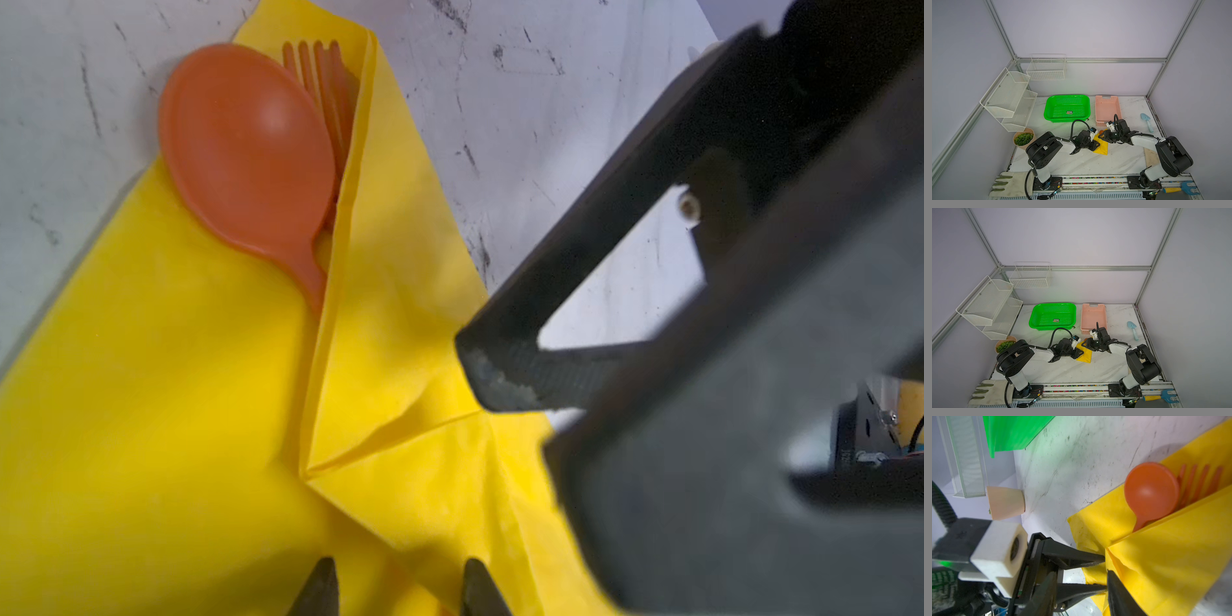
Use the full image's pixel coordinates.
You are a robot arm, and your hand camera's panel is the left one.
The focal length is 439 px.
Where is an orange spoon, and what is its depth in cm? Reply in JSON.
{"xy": [251, 147], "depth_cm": 10.2}
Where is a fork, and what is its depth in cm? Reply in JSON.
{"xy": [328, 88], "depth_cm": 12.1}
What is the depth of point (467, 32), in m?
0.184
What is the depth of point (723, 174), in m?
0.085
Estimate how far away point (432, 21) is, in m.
0.173
